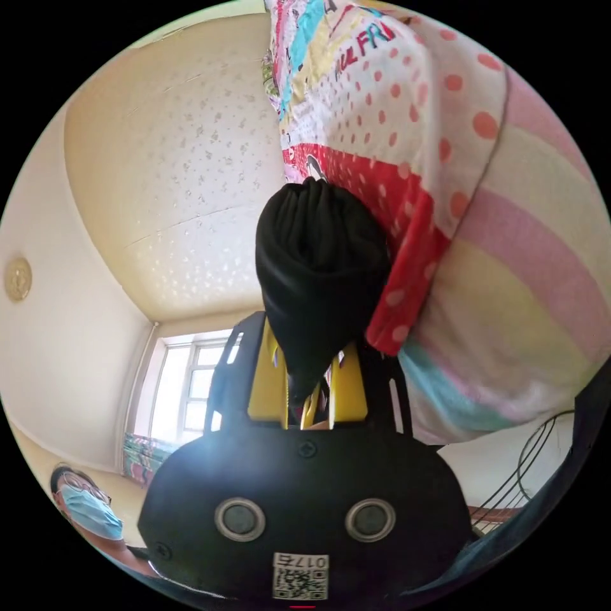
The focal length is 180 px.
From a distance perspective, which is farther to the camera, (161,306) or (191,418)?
(161,306)

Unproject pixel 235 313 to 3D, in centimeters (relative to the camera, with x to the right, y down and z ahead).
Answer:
(-111.2, 4.0, 267.9)

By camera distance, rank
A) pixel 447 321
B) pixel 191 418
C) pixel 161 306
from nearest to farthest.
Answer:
pixel 447 321 < pixel 191 418 < pixel 161 306

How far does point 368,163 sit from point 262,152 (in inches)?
69.87

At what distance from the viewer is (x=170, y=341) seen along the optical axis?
2.533 metres

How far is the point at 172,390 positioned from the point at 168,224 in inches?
90.60

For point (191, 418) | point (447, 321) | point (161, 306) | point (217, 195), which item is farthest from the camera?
point (161, 306)

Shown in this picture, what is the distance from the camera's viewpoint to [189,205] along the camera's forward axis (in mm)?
1432

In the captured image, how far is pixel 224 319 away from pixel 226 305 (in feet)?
0.728

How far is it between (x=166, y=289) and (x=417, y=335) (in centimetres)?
300.3

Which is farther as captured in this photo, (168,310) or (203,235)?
(168,310)

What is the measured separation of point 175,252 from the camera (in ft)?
5.880

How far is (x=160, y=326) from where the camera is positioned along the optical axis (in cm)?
258.7

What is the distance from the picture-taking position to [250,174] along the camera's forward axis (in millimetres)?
1340

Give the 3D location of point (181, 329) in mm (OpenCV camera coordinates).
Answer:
(-2049, 305, 2520)

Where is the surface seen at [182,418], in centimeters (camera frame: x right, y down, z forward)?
(-167.3, 145.6, 180.6)

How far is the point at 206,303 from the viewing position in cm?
249.1

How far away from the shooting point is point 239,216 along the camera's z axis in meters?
1.650

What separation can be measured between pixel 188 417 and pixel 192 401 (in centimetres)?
23.4

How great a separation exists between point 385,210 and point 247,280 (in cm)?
240.2

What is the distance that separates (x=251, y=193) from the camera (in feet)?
4.883

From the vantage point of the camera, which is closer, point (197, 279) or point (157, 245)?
point (157, 245)

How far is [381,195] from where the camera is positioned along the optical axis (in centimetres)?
8.8
